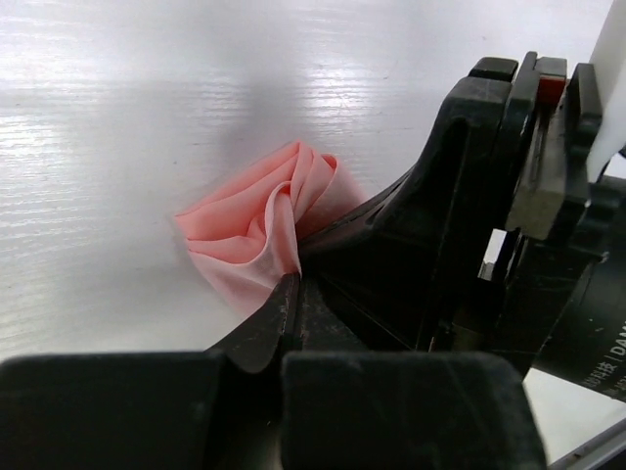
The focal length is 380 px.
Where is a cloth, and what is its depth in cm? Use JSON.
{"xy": [245, 230], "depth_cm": 15.7}
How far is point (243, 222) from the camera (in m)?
0.16
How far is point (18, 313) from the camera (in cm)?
14.2
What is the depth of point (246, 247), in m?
0.15
